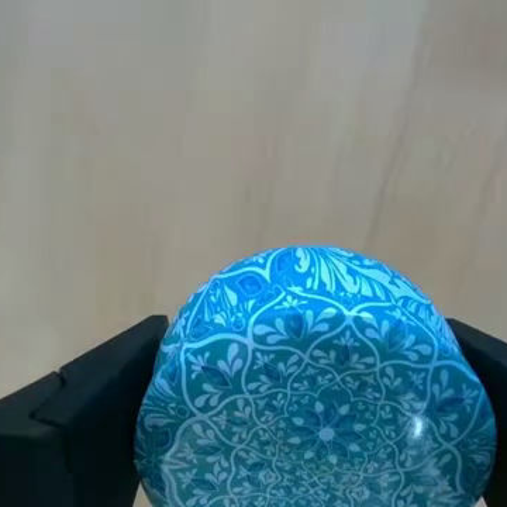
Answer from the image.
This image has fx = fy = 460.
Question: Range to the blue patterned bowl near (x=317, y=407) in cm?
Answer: 7.4 centimeters or so.

